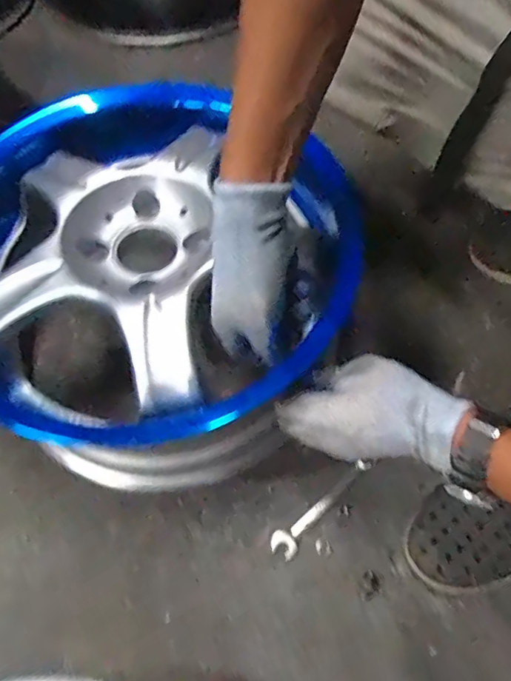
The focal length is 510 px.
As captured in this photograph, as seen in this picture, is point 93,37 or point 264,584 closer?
point 264,584

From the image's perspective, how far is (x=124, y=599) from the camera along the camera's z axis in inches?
19.70

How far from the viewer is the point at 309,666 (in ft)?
1.540

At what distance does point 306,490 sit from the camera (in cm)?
53.8

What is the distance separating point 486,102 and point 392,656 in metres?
0.509

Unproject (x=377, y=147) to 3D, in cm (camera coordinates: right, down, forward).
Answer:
(15.9, -25.2, 66.6)

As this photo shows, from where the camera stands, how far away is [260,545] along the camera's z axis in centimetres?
51.7

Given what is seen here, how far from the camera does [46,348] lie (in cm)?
61.7

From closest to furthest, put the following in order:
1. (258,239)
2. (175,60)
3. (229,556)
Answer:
(258,239) < (229,556) < (175,60)

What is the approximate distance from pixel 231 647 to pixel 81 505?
205 millimetres

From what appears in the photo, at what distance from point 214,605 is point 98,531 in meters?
0.141

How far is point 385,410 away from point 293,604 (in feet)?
0.744

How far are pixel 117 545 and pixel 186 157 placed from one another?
0.400 m

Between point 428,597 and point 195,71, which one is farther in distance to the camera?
point 195,71

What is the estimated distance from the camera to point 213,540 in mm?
521

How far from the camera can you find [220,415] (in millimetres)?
394

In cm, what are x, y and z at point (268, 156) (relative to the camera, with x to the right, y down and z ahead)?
(0.9, -13.1, 36.2)

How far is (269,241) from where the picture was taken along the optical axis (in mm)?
378

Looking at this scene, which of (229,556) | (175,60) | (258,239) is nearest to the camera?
(258,239)

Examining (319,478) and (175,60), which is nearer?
(319,478)

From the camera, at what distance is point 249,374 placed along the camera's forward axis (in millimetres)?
588

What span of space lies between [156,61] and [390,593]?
855 mm

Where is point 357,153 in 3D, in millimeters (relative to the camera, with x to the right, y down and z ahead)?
(136, -250, 682)
